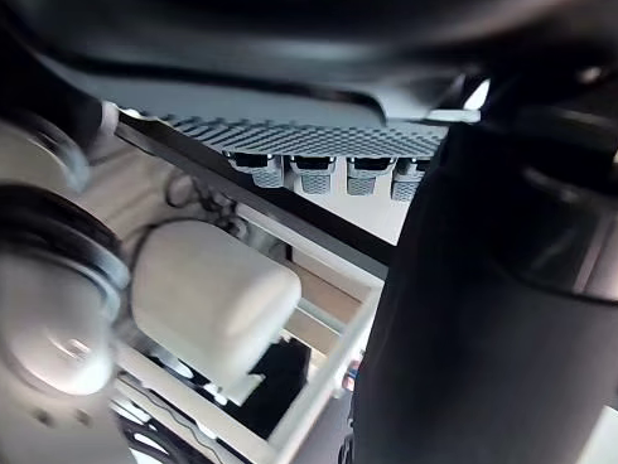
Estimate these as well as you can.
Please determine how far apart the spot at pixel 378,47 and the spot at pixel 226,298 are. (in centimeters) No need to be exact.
90cm.
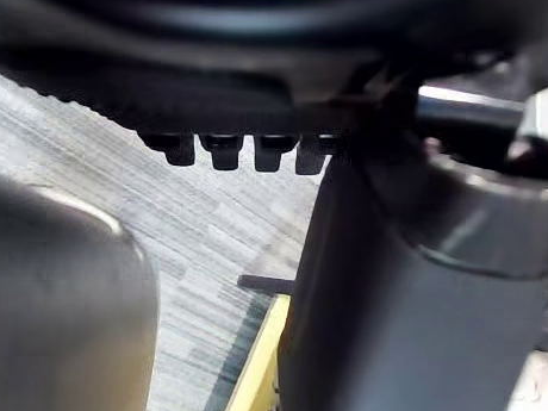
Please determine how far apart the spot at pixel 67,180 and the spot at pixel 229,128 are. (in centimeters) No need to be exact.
51cm.
